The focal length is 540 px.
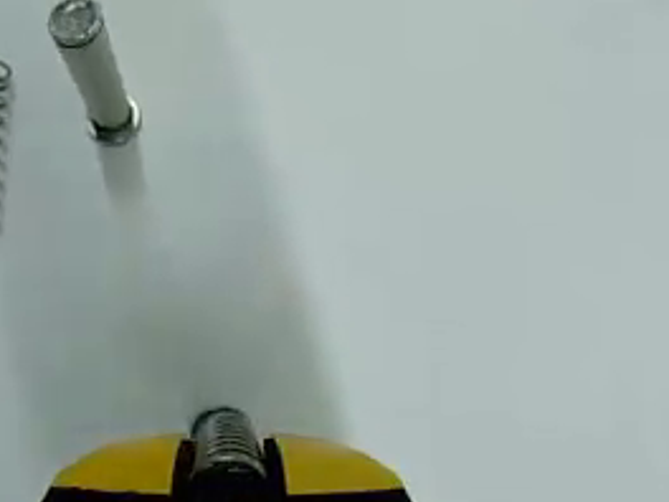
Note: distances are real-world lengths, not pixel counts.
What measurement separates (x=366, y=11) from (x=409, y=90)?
32mm

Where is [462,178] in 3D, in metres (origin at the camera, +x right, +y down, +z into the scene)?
(0.043, -0.023, 0.173)

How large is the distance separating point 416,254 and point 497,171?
43 millimetres

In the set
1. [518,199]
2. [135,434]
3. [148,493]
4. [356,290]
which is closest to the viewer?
[148,493]

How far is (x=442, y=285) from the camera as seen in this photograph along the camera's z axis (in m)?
0.164

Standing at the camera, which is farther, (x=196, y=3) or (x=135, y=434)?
(x=196, y=3)

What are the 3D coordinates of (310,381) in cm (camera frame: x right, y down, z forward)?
(-0.6, 3.7, 14.9)

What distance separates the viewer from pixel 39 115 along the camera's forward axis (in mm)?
141

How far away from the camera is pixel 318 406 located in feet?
0.487

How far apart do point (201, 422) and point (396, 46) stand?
135 millimetres

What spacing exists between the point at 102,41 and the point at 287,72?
7.2 centimetres

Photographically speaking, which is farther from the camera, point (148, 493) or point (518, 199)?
point (518, 199)

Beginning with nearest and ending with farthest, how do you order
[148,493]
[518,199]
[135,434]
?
1. [148,493]
2. [135,434]
3. [518,199]

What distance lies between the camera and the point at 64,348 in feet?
0.437

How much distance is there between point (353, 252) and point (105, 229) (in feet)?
0.237

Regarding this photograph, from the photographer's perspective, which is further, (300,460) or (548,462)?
(548,462)

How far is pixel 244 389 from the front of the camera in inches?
5.67

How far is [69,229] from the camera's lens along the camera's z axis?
13.9 cm

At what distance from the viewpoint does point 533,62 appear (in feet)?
0.627

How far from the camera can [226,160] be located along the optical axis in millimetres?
154

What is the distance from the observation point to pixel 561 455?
0.167m

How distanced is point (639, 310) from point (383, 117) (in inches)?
4.92

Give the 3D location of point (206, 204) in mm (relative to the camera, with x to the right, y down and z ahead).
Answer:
(-36, -13, 150)
